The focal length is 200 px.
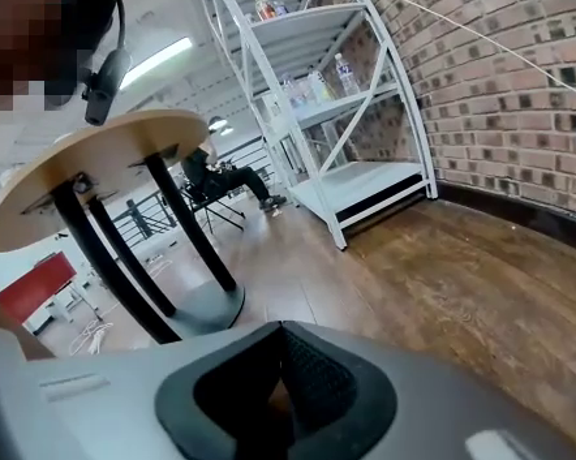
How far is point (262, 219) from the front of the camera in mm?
1677

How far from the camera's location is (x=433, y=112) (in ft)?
1.96

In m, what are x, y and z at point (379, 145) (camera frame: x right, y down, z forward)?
(0.551, -0.504, 1.056)

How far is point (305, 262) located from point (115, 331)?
1.23 metres

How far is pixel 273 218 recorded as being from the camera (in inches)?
62.51

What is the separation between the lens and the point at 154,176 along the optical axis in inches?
25.34

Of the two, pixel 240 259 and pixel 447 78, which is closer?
pixel 447 78

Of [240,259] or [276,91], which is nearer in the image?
[276,91]

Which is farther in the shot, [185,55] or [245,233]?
[185,55]

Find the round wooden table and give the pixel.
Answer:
(94,167)

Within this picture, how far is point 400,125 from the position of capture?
811 millimetres

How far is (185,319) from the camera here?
2.553 ft

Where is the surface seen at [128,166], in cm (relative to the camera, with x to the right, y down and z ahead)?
(-51.0, -20.1, 50.7)

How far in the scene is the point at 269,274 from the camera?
0.89 m

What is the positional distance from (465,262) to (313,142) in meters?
1.94

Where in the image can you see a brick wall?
[550,64]

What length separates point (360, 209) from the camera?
2.722 feet

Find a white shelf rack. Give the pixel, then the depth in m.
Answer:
[314, 55], 0.916 m

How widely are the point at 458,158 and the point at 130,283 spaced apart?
48.28 inches

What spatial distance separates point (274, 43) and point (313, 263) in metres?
0.99
